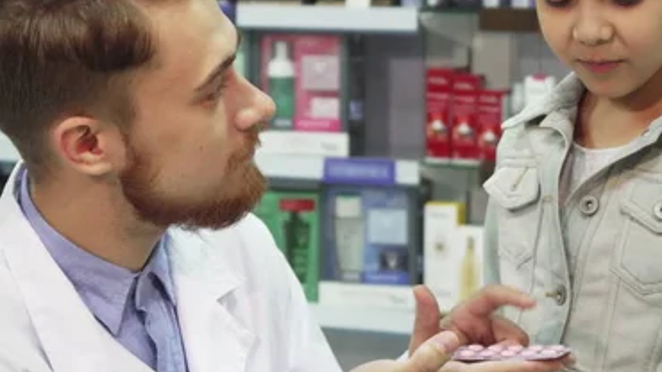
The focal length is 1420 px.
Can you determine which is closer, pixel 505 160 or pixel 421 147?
pixel 505 160

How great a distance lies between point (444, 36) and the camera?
359 centimetres

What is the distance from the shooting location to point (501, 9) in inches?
128

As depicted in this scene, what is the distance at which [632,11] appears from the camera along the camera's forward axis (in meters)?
1.61

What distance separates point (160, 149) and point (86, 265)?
0.55ft

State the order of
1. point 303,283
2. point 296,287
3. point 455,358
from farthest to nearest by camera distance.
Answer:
point 303,283, point 296,287, point 455,358

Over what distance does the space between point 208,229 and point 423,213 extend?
69.5 inches

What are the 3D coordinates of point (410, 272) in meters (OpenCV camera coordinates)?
(0.20, 0.21, 3.49)

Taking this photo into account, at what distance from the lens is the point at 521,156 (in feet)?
5.88

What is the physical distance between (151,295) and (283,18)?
5.49ft

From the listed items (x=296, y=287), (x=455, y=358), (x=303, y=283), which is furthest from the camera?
(x=303, y=283)

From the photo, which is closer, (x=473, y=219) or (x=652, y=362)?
(x=652, y=362)

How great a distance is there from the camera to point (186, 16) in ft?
5.57

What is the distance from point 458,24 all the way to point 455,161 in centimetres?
39

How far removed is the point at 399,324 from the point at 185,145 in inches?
71.9

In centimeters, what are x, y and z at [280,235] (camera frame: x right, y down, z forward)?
(-13, 12, 355)

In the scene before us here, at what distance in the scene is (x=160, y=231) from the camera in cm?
179

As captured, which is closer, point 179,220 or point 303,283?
point 179,220

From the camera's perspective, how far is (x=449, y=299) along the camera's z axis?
340 centimetres

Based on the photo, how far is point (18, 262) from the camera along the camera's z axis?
1666 mm

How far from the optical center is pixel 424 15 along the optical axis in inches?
133

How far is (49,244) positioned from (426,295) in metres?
0.46

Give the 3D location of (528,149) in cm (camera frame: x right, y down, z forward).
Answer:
(25, -5, 179)
